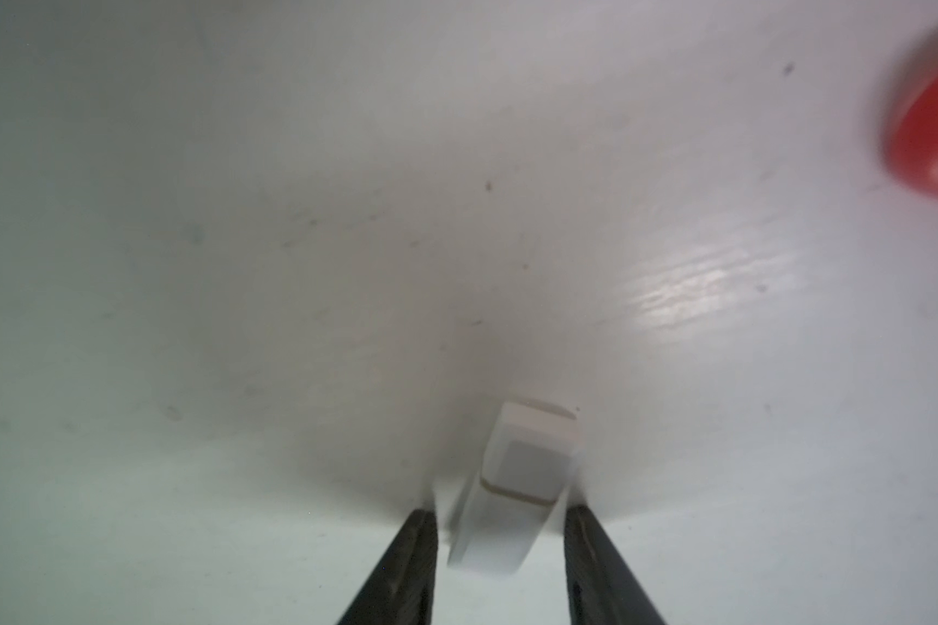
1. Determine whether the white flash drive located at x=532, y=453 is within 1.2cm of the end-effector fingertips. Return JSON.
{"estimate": false}
